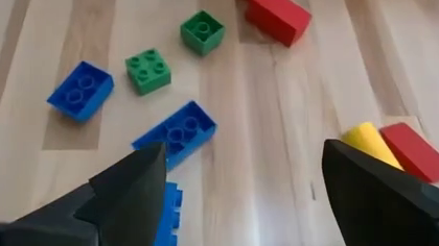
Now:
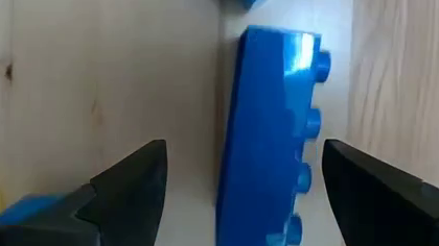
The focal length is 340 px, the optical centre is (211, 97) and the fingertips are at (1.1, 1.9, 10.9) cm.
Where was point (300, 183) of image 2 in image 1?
[171, 245]
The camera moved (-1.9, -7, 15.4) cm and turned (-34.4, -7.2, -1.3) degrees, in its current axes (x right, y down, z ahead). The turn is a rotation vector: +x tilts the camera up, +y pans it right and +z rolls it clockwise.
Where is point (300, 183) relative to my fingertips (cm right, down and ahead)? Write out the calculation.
Match in image 1: (171, 245)
Lens distortion: small
Without the rotation = (171, 245) rotated by (34.4, 7.2, 1.3) degrees = (216, 31)
Disparity in y = 31 - 183 = -152 px
Pixels from centre = 31 - 97 = -66 px
Depth = (focal length * move down - pixels from centre * move ahead) / disparity = (340 * (-7) - (-66) * 15.4) / (-152) = (-2380 - (-1016.4)) / (-152) = -1363.6 / (-152) = 9.0 cm
Right of the camera = (x - centre x) * depth / focal length = (300 - 211) * 9.0 / 340 = 2.4 cm
Down from the camera = (y - centre y) * depth / focal length = (183 - 97) * 9.0 / 340 = 2.3 cm
Offset = (right, down, depth) - fingertips = (2.4, 2.3, 9.0) - (1.1, 1.9, 10.9) = (1.3, 0.4, -1.9) cm
Would closing now pinch that exact spot? yes
